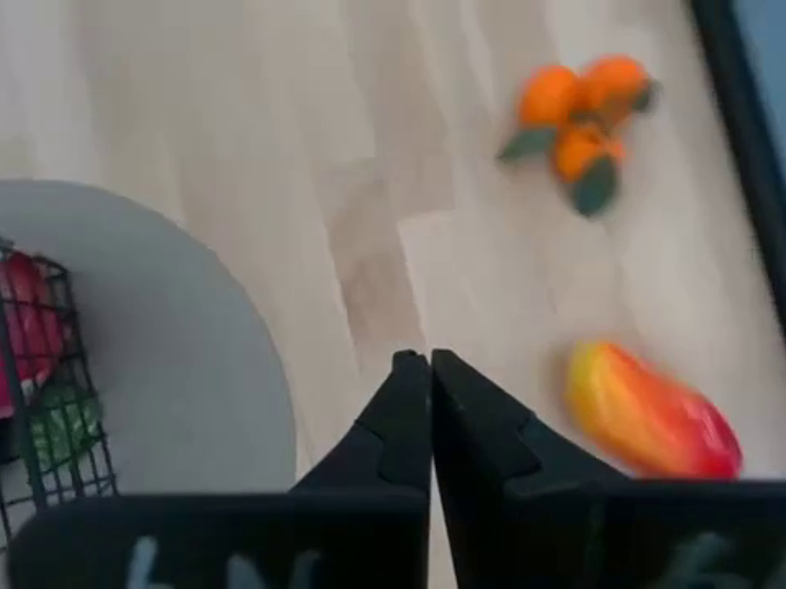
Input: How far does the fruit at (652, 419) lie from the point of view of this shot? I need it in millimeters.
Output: Looks like 313 mm.
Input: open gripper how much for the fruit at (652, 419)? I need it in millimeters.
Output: About 56 mm.
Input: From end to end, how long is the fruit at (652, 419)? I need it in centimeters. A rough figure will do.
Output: Best guess, 11 cm.
